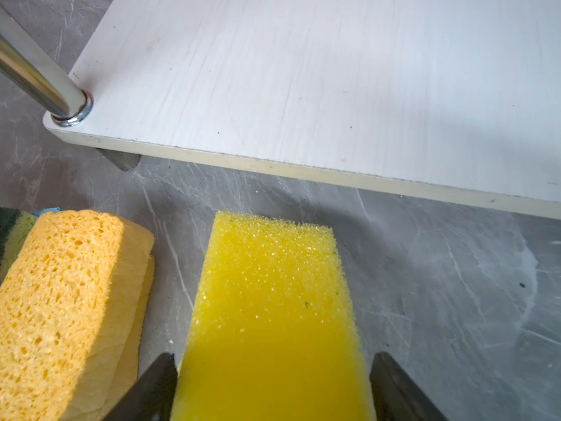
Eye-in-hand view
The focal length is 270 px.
Operator: Can you tell me which is farther away, the yellow sponge @ (268, 312) or pixel (147, 20)?
A. the yellow sponge @ (268, 312)
B. pixel (147, 20)
Robot: B
Operator: Can you tell me which is farther away, pixel (228, 282) or pixel (277, 179)?
A. pixel (228, 282)
B. pixel (277, 179)
Robot: B
Operator: Can you tell me which is farther away, pixel (85, 417) or pixel (303, 345)?
A. pixel (303, 345)
B. pixel (85, 417)
Robot: B
Operator: Say the depth of pixel (32, 53).
A. 2 in
B. 3 in
C. 6 in
D. 11 in
Robot: C
Operator: Pixel (376, 343): more than 4 in from the lens or not?
A. No
B. Yes
Robot: B
Operator: Measure the yellow sponge @ (268, 312) to pixel (85, 417), straight line.
A. 9 in
B. 5 in
Robot: B
